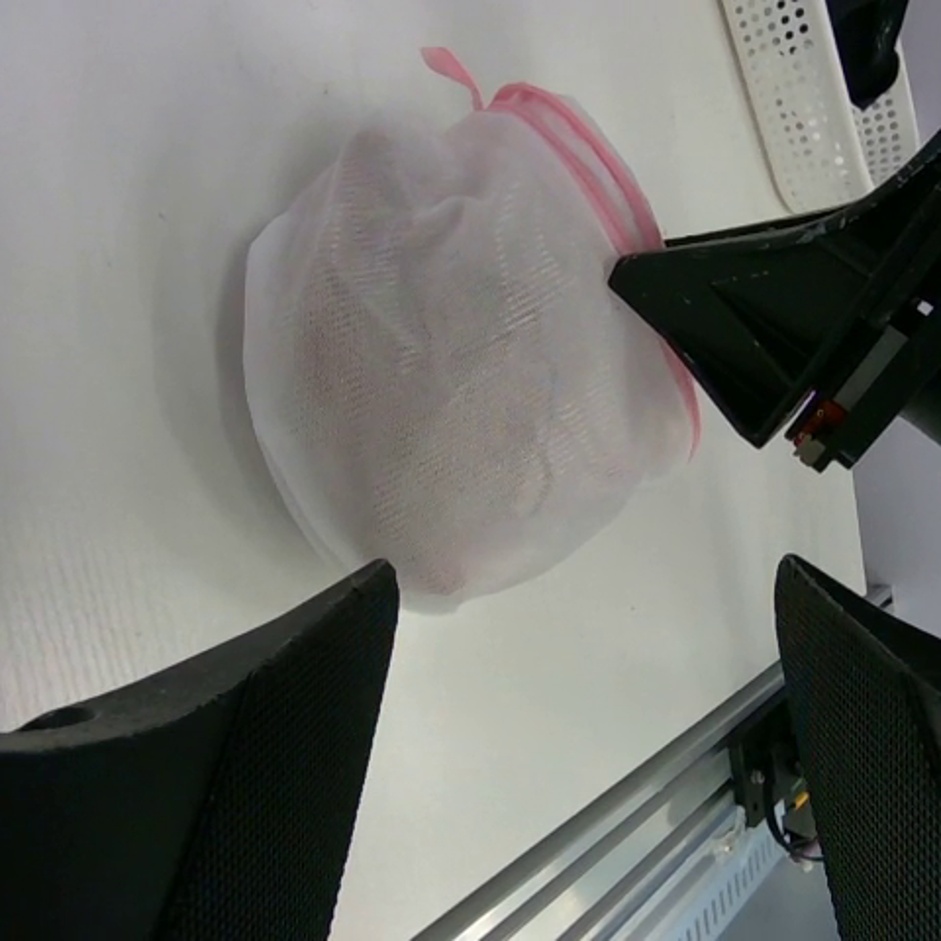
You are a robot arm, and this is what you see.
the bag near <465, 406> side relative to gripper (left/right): Left.
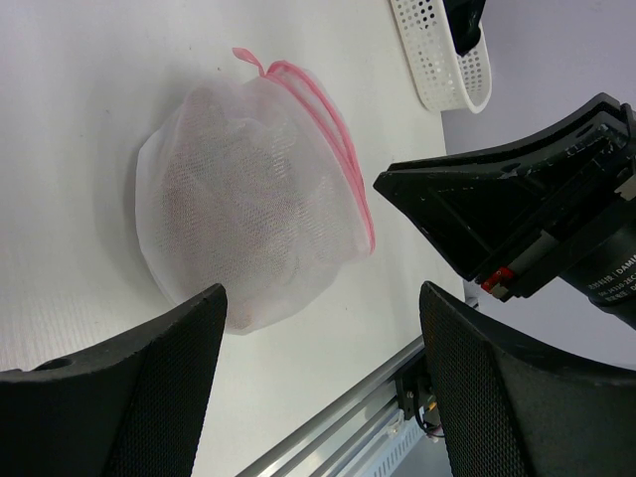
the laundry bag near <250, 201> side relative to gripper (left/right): Left.
